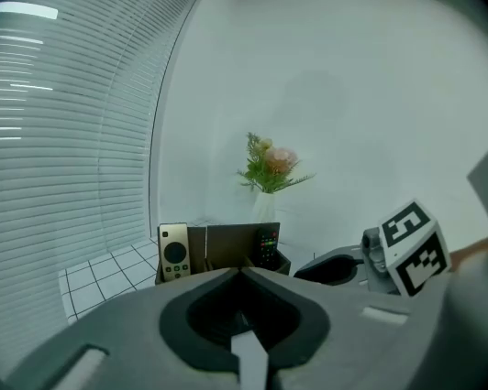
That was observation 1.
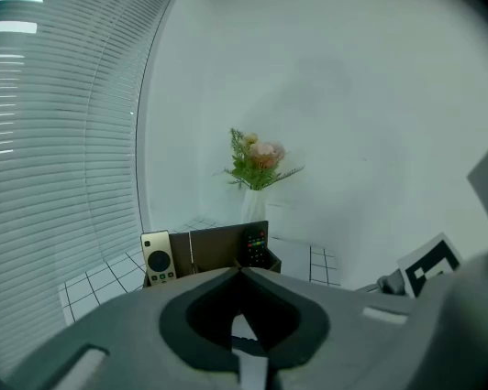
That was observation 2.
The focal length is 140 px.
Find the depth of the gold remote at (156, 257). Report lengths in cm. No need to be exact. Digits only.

18

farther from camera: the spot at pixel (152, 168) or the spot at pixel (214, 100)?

spot at pixel (214, 100)

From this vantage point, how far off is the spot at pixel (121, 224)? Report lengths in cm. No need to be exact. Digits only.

36

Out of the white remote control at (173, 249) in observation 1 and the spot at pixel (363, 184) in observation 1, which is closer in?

white remote control at (173, 249) in observation 1

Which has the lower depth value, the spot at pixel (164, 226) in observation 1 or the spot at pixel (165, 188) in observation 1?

spot at pixel (164, 226) in observation 1

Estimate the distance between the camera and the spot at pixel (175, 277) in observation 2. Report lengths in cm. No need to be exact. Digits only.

18

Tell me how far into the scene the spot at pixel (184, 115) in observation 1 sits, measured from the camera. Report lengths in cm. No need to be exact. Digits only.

47

